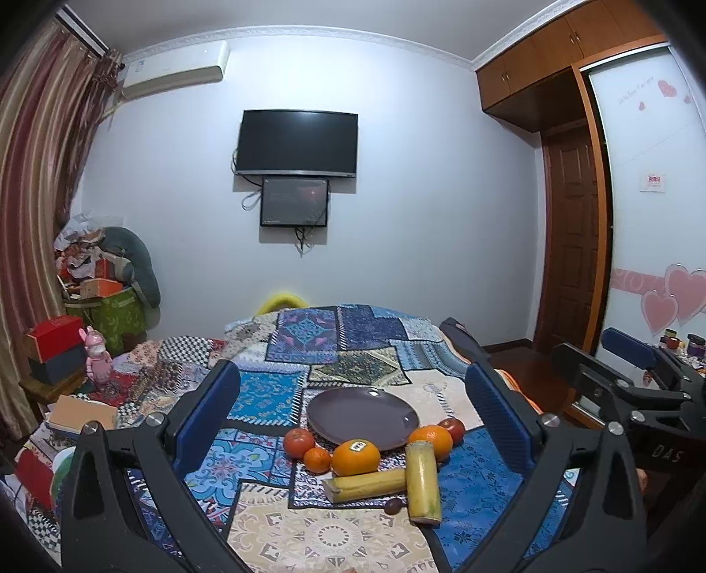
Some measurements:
- quilt-covered bed visible?
- Yes
- Would pixel (445, 113) be more than 4 m from the camera in this shot?
- No
- empty purple plate visible?
- Yes
- In this photo, does pixel (464, 285) lie less than 0.9 m from the point the shot was taken from?
- No
- Point to a patchwork bedspread, then give the depth in meters.
- (274, 392), 0.5 m
